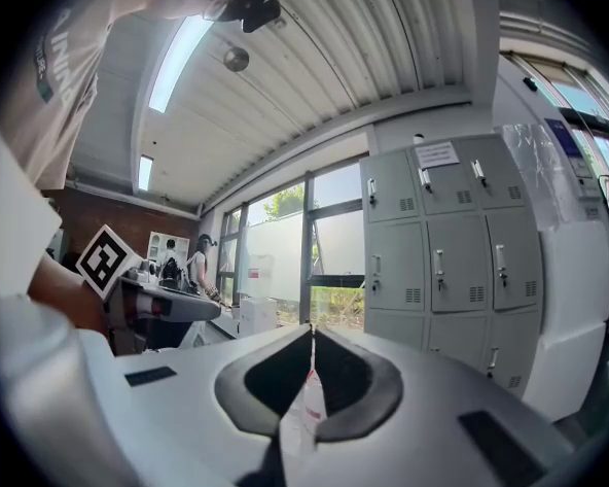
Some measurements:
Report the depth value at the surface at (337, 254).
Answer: about 69.0 inches
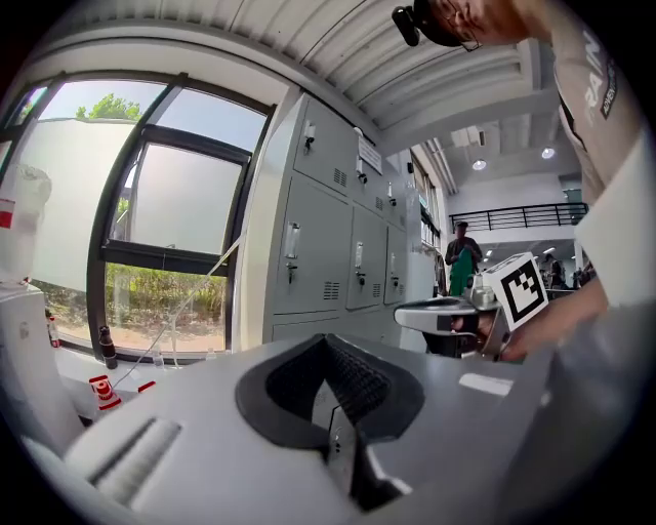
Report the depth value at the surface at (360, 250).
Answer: about 25.1 inches
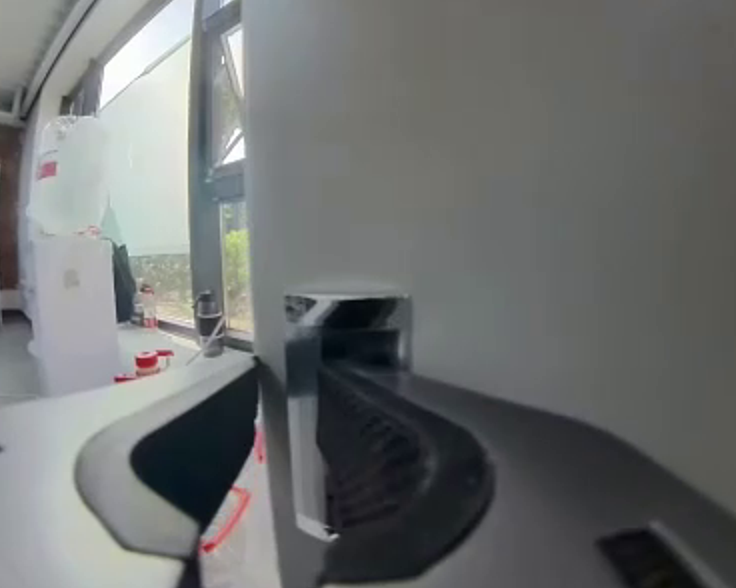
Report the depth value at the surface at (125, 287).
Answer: about 55.3 inches
